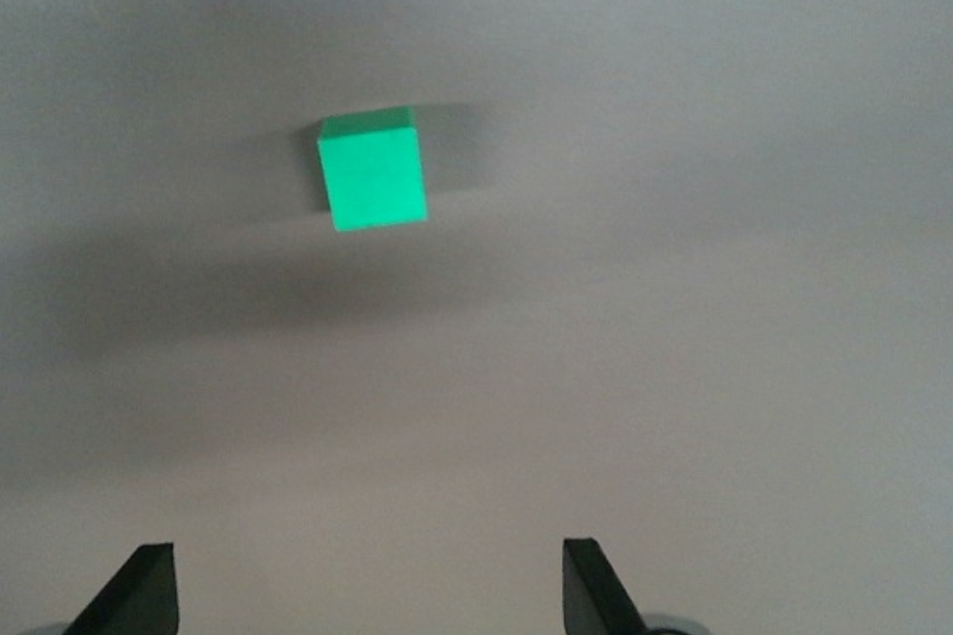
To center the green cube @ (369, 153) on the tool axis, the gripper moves 4 millimetres to the left and 108 millimetres up.
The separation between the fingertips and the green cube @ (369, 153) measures 136 millimetres.
